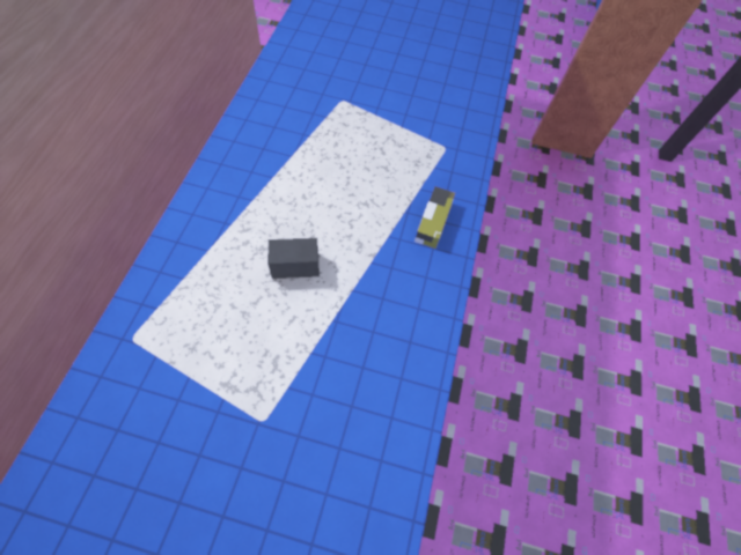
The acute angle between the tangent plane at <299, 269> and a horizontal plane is 90°.
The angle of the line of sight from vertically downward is 28°.
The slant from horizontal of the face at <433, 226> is 0°.
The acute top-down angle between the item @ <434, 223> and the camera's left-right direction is 70°.
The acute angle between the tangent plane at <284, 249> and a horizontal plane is 0°.
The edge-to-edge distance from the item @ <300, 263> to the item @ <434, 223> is 6.5 inches.
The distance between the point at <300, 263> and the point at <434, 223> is 9.3 inches.
